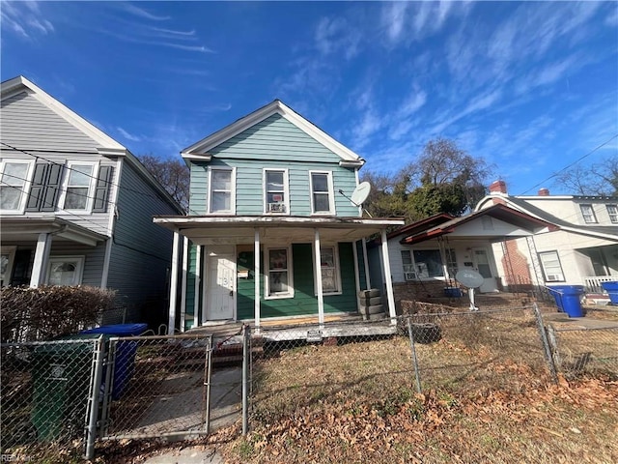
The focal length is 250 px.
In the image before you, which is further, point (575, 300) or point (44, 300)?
point (575, 300)

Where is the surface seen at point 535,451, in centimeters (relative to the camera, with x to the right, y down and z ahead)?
(233, 226, 258)

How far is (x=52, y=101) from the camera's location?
28.8 ft

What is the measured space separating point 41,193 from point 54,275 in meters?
2.70

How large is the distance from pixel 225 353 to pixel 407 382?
3.99m

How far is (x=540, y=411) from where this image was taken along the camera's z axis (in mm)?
3277

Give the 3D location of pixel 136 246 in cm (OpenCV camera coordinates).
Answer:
(-657, 57, 957)

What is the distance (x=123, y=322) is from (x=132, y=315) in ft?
3.90

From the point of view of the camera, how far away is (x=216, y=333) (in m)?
6.70

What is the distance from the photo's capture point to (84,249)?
784cm

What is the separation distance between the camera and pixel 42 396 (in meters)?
3.00

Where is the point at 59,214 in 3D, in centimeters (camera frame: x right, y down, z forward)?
(-798, -57, 802)

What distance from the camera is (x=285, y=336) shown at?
21.2ft

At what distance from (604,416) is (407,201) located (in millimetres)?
17646

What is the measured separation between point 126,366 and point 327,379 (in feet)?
10.9

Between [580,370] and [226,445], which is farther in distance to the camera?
[580,370]

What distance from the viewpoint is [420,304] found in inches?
304

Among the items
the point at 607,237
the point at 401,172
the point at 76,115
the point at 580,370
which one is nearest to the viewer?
the point at 580,370

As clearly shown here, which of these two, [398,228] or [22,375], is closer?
[22,375]

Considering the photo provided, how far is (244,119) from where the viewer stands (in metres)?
9.31

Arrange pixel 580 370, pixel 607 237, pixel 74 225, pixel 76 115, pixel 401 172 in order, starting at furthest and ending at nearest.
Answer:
pixel 401 172
pixel 607 237
pixel 76 115
pixel 74 225
pixel 580 370

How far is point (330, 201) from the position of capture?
30.8ft

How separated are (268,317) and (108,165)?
24.7ft
